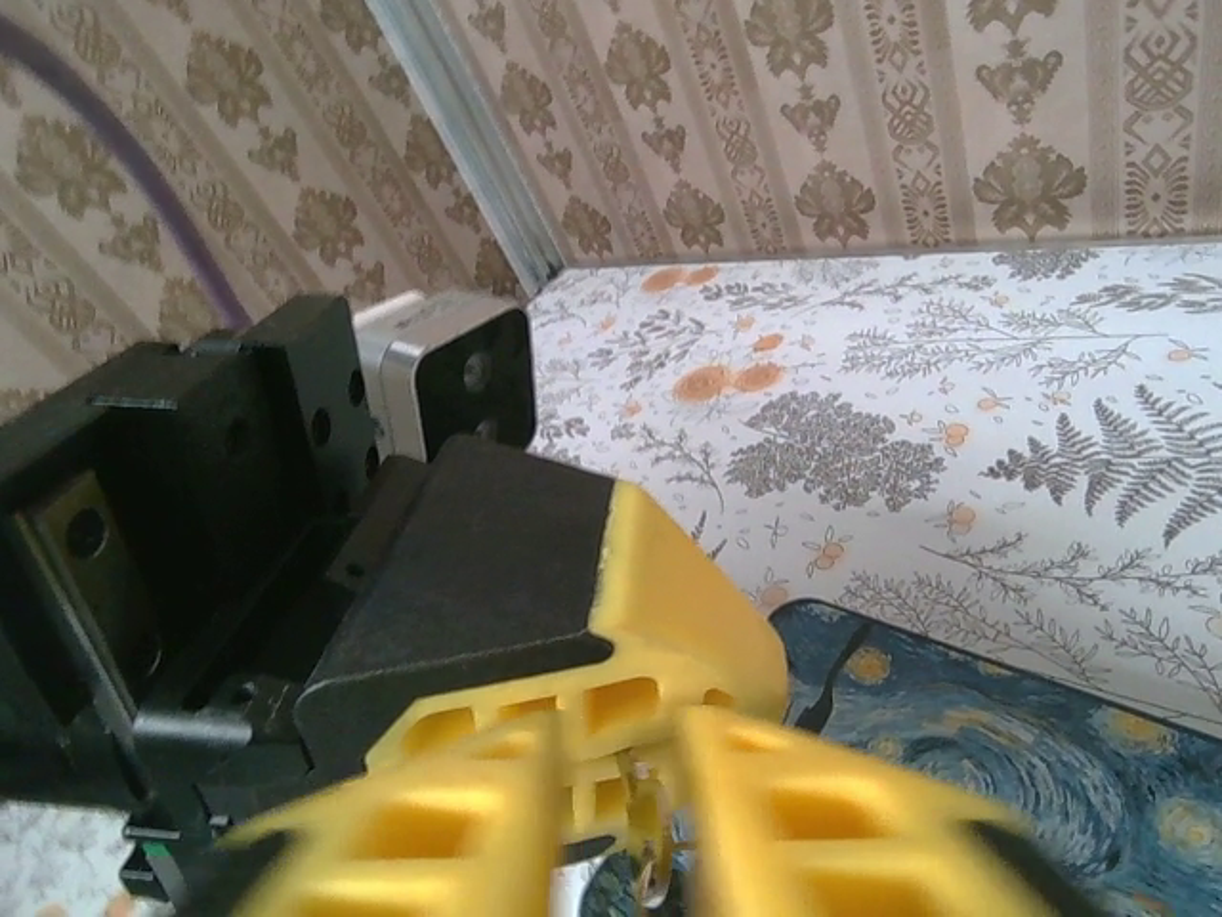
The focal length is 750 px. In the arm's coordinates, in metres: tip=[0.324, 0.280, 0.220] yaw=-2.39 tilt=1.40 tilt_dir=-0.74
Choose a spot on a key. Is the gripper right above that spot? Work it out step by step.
Key: at (646, 845)
Going straight down, the gripper lands: below the picture
Offset right in the picture ≈ -0.011 m
Offset up in the picture ≈ 0.003 m
Picture right, in the arm's axes = (cos(yaw), sin(yaw)) = (cos(-2.39), sin(-2.39)) = (-0.731, -0.683)
Picture up, in the arm's axes = (-sin(yaw), cos(yaw)) = (0.683, -0.731)
Move = offset right × picture right + offset up × picture up = -0.011 × (-0.731, -0.683) + 0.003 × (0.683, -0.731) = (0.010, 0.005) m
Target = tip + move = (0.324, 0.280) + (0.010, 0.005) = (0.334, 0.285) m
Distance to move = √(0.010² + 0.005²) = 0.011 m
Lined up (within 0.02 m)? 0.011 < 0.02, so yes
